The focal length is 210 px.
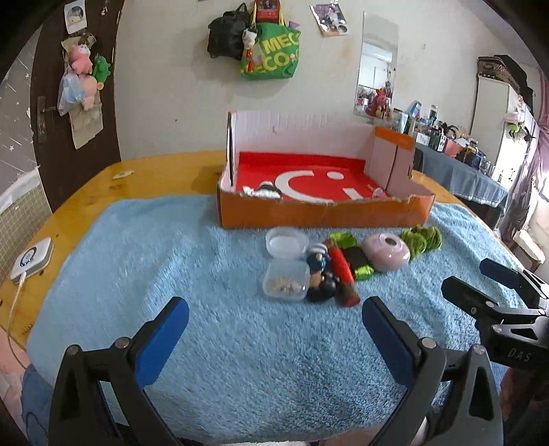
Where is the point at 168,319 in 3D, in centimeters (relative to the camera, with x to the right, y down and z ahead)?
(-4.8, 3.7, 8.1)

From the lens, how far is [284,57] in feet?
2.814

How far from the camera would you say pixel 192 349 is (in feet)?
0.387

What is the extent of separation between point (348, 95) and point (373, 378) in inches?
59.84

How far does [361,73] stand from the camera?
1011 millimetres

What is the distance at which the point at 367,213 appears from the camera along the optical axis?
217 millimetres

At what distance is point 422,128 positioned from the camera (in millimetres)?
1043

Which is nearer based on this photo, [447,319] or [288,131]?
[447,319]

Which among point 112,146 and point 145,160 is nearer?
point 145,160

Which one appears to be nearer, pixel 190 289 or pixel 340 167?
pixel 190 289

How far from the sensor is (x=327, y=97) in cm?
113.1

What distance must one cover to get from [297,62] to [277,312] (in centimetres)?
131.5

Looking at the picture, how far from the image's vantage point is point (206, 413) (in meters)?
0.085

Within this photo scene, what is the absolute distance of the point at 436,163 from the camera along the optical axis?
2.430 feet

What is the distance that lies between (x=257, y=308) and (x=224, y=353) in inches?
1.65

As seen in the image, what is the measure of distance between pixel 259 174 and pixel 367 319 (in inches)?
11.87

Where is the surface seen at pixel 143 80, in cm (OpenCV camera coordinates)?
(-90.0, -107.6, 92.0)

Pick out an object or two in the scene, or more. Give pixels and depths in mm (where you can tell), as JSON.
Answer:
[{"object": "dark blue figurine", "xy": [320, 275], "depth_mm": 158}, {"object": "blue towel", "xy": [205, 342], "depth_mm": 123}, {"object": "cable", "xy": [21, 281]}, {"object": "red cylinder", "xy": [345, 275], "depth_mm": 163}, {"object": "orange cardboard box", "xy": [323, 212], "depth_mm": 208}]
